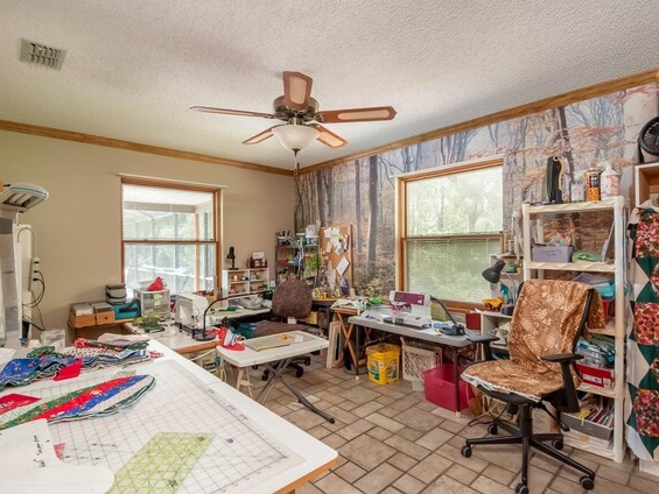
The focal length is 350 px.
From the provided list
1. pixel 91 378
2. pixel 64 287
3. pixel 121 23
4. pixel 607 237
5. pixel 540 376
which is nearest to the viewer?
pixel 91 378

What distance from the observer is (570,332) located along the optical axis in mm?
2255

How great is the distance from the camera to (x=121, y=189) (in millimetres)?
3971

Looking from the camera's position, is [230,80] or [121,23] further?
[230,80]

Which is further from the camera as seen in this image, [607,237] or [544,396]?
[607,237]

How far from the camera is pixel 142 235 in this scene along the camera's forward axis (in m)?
4.25

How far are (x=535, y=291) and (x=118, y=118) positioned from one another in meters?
3.79

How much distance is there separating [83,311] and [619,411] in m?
4.42

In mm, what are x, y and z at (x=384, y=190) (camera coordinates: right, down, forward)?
(667, -697, 4395)

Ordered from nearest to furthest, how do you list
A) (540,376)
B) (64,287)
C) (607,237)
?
(540,376) → (607,237) → (64,287)

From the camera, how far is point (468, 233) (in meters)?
3.75

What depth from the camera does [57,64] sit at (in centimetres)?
227

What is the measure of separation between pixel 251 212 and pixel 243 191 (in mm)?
323

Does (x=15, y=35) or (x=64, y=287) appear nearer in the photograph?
(x=15, y=35)

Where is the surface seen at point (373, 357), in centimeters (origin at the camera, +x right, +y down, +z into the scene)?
(44, 112, 361)

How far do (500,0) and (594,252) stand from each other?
2.00 m

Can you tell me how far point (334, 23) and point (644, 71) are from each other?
2283 mm

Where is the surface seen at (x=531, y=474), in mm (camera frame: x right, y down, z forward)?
(1214, 1378, 2193)

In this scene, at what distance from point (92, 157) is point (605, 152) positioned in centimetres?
482

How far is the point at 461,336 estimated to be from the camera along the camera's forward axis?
300 cm

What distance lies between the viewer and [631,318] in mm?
2319

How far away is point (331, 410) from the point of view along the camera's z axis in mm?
2994

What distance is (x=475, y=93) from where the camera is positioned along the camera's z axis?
2.93 m
